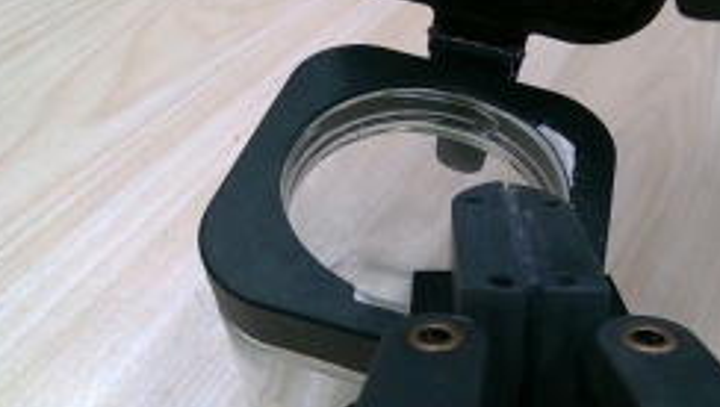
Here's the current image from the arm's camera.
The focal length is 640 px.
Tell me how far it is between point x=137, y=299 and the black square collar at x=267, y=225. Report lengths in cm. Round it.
11
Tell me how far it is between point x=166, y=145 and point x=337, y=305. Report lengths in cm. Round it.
17
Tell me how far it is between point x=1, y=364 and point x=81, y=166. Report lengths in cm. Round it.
7
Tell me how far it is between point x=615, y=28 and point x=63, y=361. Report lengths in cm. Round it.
17
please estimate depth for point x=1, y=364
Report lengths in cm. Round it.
19
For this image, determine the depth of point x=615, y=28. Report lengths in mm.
131
